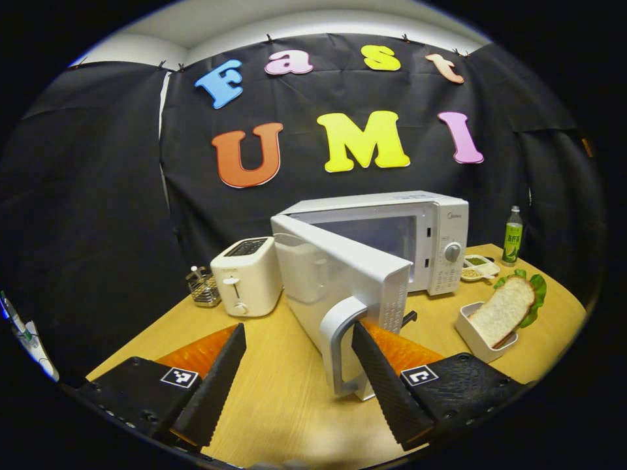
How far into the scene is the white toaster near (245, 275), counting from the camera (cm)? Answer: 41.6 centimetres.
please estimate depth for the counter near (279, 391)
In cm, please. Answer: 22.9 centimetres.
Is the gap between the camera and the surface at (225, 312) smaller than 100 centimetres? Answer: Yes.
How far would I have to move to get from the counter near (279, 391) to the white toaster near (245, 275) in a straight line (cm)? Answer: 27.3 centimetres.
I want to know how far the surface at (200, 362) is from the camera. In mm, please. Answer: 79 millimetres.
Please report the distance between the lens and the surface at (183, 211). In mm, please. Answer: 788 millimetres.
